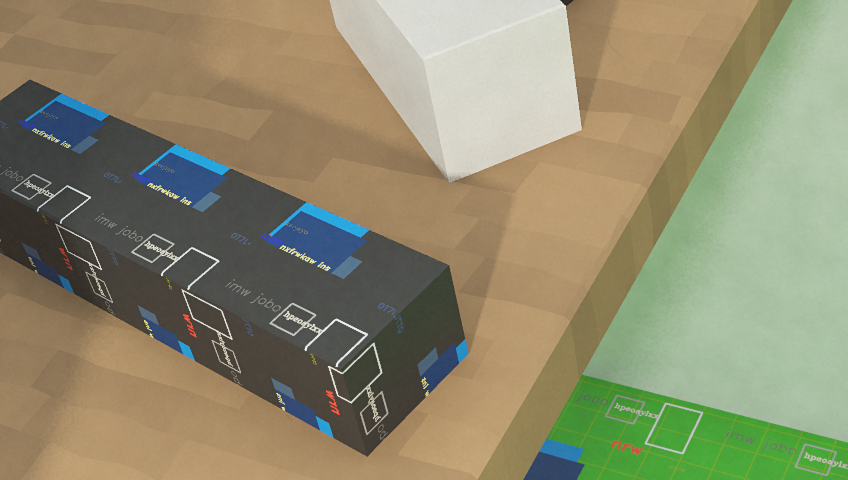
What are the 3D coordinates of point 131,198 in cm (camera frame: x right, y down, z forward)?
(-9.1, -1.3, 48.4)

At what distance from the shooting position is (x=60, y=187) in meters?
0.495

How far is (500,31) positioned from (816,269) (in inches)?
40.10

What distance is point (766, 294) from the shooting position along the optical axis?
1.502 meters

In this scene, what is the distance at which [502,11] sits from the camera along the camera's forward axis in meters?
0.500

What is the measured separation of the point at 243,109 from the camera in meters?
0.575

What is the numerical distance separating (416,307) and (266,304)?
43 mm

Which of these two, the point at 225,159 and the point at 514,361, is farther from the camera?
the point at 225,159

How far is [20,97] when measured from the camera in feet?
1.763

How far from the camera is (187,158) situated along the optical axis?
0.495 meters

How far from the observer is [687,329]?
158.9 centimetres

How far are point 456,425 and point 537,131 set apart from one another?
0.124 meters

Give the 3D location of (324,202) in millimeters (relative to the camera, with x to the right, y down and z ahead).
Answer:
(-34, -13, 527)

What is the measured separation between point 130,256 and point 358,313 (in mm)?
79

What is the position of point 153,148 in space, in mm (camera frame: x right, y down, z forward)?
(-87, -30, 502)

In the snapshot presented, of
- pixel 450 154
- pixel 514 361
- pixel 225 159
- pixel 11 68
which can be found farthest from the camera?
pixel 11 68

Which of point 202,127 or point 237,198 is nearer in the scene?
point 237,198

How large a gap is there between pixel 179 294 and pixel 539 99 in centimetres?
14.1

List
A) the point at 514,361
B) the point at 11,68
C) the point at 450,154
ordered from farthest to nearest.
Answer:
the point at 11,68 → the point at 450,154 → the point at 514,361

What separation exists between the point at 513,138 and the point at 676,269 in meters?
1.041

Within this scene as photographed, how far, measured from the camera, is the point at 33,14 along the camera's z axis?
2.141 ft

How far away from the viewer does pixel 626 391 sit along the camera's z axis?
5.548 feet
